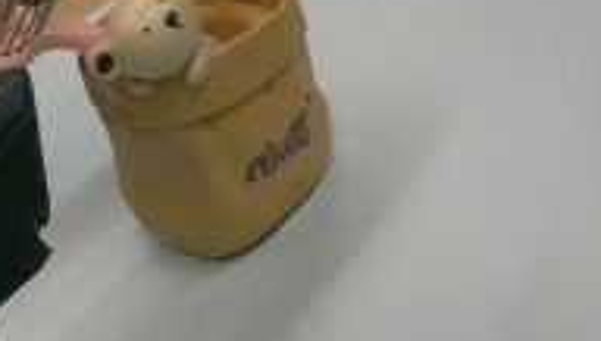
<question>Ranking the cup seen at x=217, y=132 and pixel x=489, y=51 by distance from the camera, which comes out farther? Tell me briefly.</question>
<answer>Pixel x=489, y=51, I'd say.</answer>
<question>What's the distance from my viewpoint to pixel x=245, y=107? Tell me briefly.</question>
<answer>Roughly 21.6cm from the viewpoint.</answer>
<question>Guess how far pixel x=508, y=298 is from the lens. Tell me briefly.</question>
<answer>21.1cm from the camera.</answer>
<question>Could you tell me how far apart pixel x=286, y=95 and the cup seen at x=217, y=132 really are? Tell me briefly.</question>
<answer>They're about 3.0cm apart.</answer>
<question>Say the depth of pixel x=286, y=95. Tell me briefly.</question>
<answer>Looks like 22.9cm.</answer>
